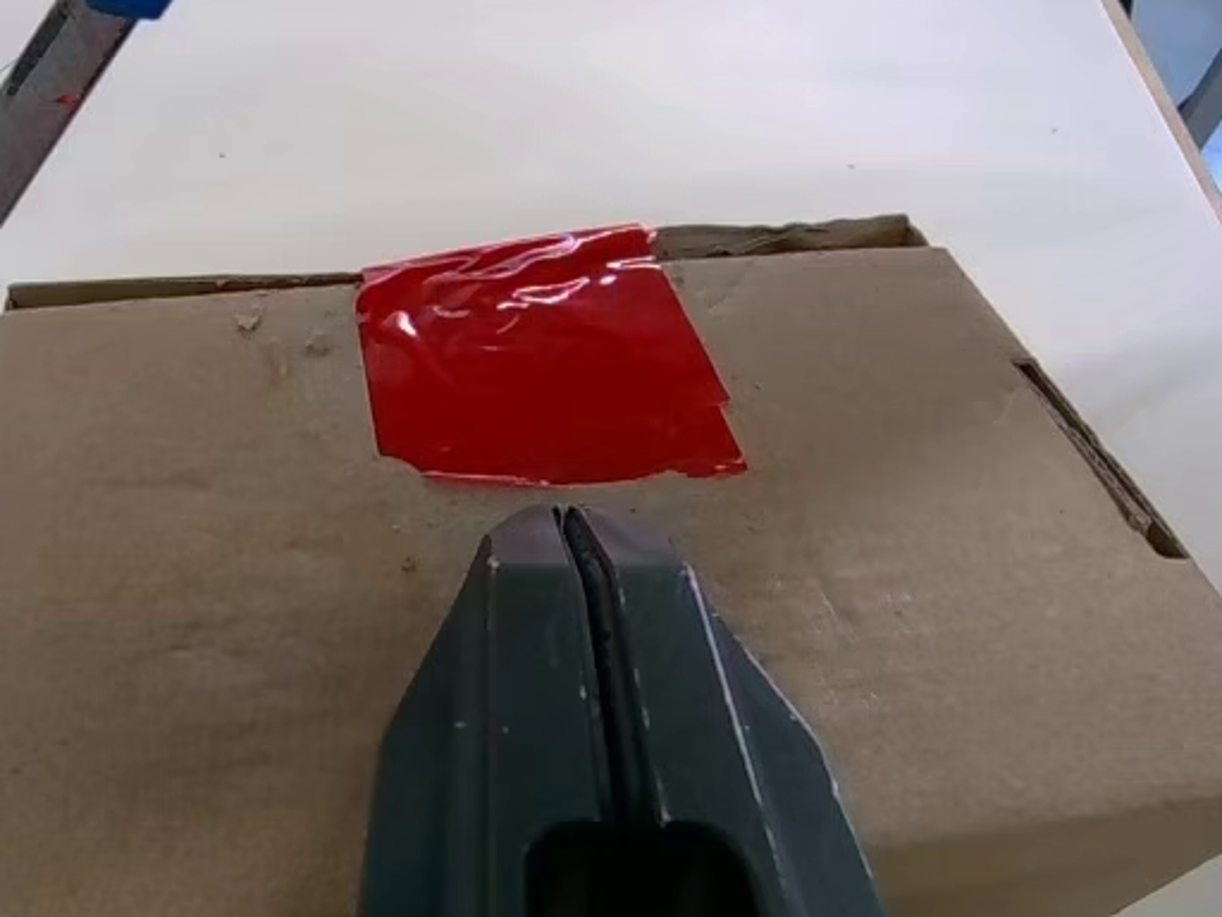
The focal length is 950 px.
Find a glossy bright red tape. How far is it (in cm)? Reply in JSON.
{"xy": [535, 359], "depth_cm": 12.5}
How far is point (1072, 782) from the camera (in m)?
0.09
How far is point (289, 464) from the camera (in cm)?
11.3
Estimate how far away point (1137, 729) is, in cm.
9.1
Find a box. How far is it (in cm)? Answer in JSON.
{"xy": [180, 591], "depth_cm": 10.2}
